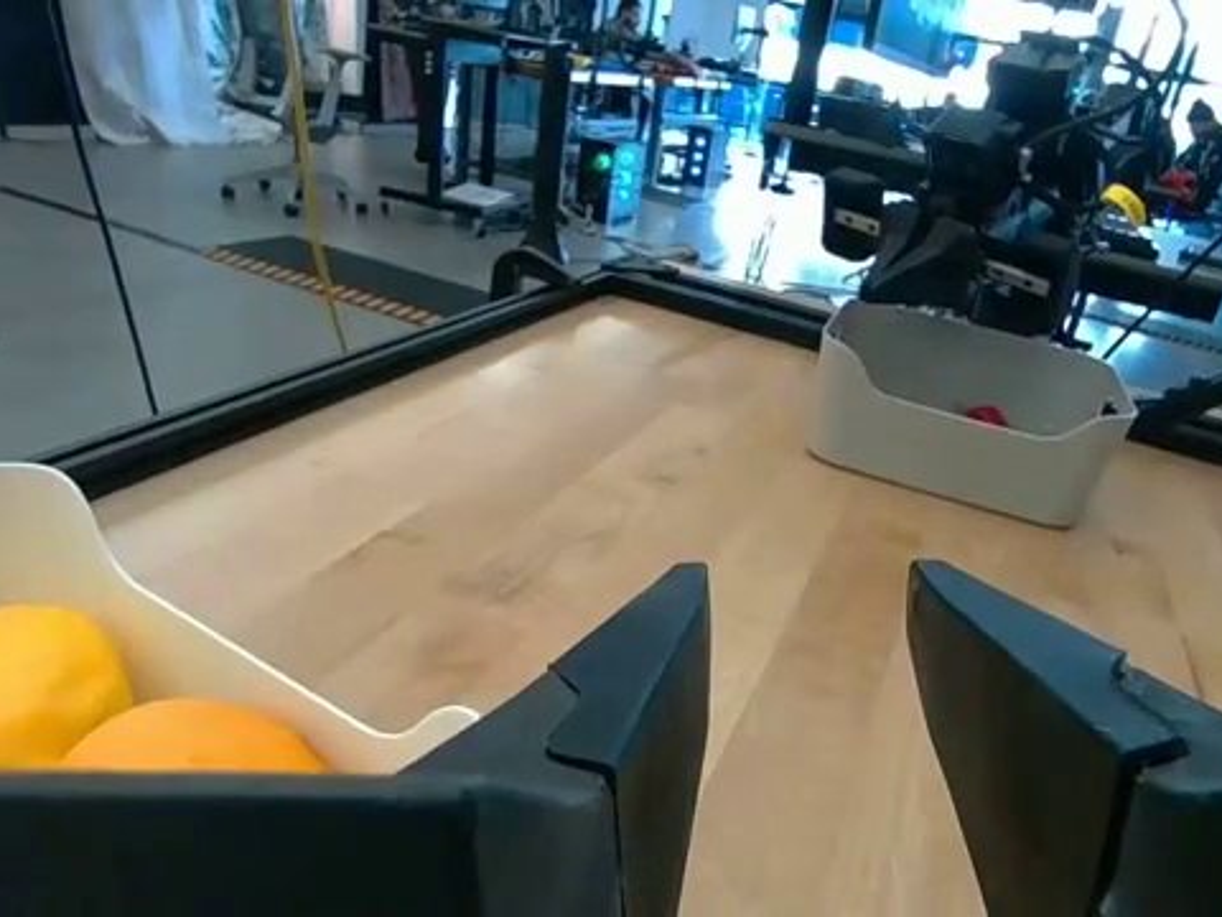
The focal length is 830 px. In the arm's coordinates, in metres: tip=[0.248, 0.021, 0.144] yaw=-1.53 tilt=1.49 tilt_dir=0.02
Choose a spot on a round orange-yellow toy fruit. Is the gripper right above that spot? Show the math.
Round orange-yellow toy fruit: pixel (19, 683)
Where the gripper would land: below the image
Offset right in the image ≈ -0.174 m
Offset up in the image ≈ 0.074 m
Image right, in the arm's axes = (cos(yaw), sin(yaw)) = (cos(-1.53), sin(-1.53)) = (0.041, -0.999)
Image up, in the arm's axes = (-sin(yaw), cos(yaw)) = (0.999, 0.041)
Move = offset right * image right + offset up * image up = -0.174 * (0.041, -0.999) + 0.074 * (0.999, 0.041) = (0.067, 0.177) m
New position = tip + move = (0.248, 0.021) + (0.067, 0.177) = (0.315, 0.198) m
Distance to move = sqrt(0.067^2 + 0.177^2) = 0.189 m
Lined up (within 0.02 m)? 0.189 >= 0.02, so no
